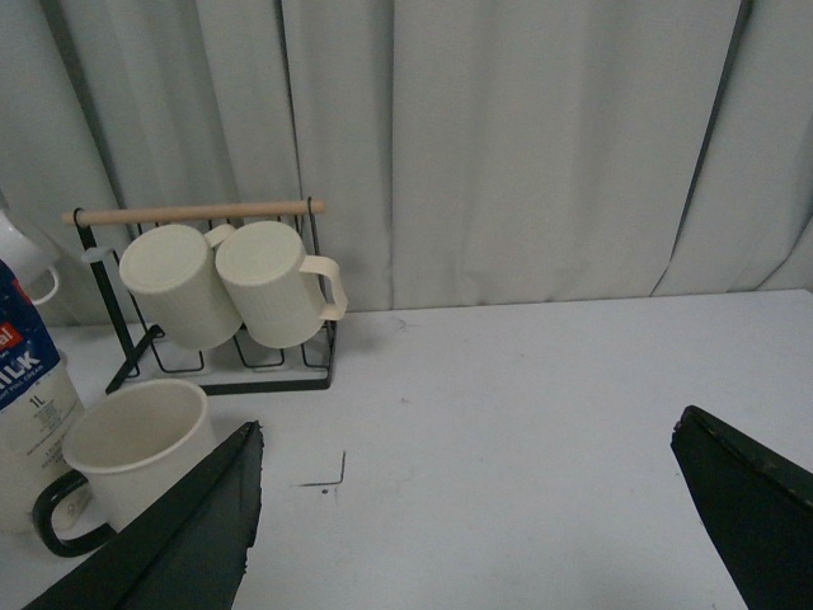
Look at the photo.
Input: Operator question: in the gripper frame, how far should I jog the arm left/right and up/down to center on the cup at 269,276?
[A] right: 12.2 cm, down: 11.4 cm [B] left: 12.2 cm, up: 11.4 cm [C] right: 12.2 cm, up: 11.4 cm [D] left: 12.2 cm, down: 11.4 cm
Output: D
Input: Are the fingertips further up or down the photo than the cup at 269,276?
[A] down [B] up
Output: A
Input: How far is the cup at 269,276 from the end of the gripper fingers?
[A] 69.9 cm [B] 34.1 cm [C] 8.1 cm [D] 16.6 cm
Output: B
